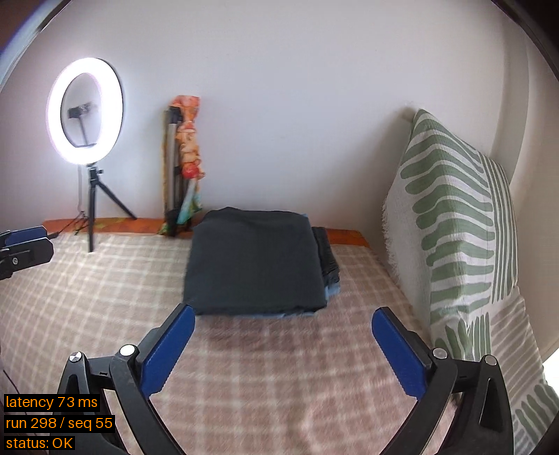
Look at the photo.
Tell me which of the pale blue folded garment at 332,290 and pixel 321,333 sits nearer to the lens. pixel 321,333
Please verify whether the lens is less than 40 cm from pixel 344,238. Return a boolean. false
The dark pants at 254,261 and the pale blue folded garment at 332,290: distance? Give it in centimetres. 15.9
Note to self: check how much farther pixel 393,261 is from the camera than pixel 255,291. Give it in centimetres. 17.4
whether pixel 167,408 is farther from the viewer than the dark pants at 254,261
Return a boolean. false
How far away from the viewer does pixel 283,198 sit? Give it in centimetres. 54.9
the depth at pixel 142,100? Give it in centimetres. 33.6
